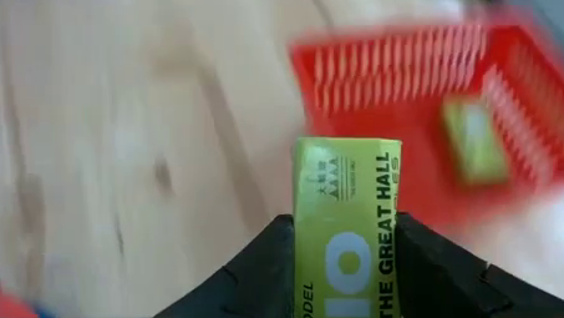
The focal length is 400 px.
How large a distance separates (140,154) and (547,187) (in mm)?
216

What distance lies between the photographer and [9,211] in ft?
0.710

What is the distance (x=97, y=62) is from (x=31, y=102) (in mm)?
45

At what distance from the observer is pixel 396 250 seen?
9.4 centimetres

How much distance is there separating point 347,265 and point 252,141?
0.158 m

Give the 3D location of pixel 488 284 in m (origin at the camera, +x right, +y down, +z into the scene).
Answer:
(0.035, 0.021, 0.065)

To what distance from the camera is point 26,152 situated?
0.766 ft

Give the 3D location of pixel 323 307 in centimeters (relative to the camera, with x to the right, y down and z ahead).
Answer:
(1.0, 3.6, 9.6)

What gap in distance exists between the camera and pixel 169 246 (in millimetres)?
213

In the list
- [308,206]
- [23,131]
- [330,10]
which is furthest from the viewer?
[330,10]

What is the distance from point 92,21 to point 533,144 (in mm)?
298

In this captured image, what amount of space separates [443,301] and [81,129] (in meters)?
0.230

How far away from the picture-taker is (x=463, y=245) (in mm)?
224

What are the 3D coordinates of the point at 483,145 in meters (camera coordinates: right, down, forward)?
(0.122, -0.008, 0.237)

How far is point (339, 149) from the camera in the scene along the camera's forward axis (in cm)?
10.5

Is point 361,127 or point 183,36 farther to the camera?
point 183,36

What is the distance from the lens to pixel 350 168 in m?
0.104

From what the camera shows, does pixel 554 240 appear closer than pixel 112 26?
Yes

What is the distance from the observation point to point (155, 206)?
223mm

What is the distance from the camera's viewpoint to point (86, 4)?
0.958 feet

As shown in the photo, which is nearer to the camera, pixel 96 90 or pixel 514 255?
pixel 514 255

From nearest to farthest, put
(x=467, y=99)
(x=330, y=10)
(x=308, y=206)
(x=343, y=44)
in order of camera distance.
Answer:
1. (x=308, y=206)
2. (x=343, y=44)
3. (x=467, y=99)
4. (x=330, y=10)

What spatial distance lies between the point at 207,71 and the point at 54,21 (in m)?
0.109
